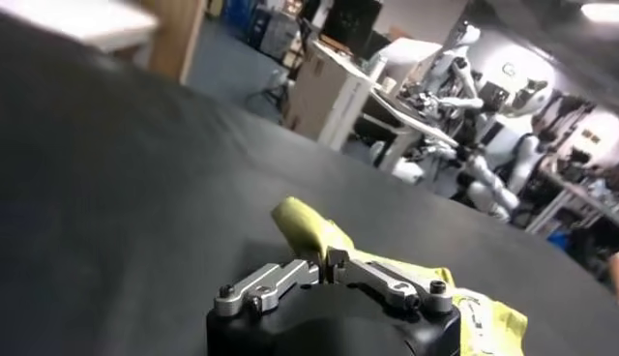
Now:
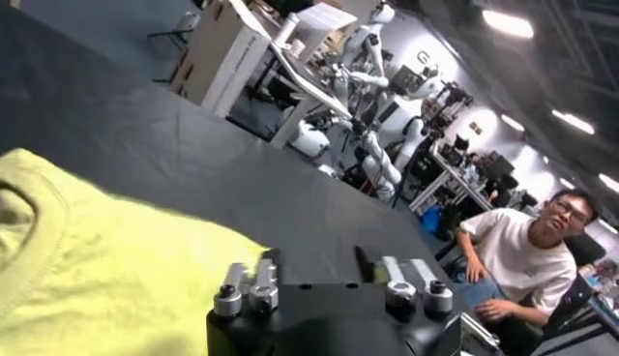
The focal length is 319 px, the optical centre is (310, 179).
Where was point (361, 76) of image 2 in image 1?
[451, 101]
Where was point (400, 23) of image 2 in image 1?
[480, 40]
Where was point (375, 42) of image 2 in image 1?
[463, 64]
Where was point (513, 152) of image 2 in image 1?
out of view
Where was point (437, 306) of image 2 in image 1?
on the gripper
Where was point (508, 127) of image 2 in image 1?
out of view
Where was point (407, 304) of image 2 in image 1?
on the gripper
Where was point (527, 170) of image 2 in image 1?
out of view
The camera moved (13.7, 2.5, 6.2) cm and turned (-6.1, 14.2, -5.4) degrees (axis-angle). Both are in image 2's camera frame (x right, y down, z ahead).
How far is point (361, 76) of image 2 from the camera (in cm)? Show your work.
In image 1: (451, 101)
Lens distortion: small
Without the rotation = (451, 101) rotated by (6.1, -14.2, 5.4) degrees = (375, 81)
Shift in x = 375 - 361 = 14 px
Pixels from centre = 375 - 310 = 65 px
Depth = (focal length * move right - pixels from centre * move ahead) / shift = (319 * 13.7 - 65 * 6.2) / 14 = (4370.3 - 403) / 14 = 3967.3 / 14 = 283.4 cm
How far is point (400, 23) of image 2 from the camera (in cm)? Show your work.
In image 1: (480, 40)
Lens distortion: small
Without the rotation = (480, 40) rotated by (6.1, -14.2, 5.4) degrees = (407, 26)
Shift in x = 407 - 400 = 7 px, too small to triangulate
Estimated depth ≈ 522.3 cm
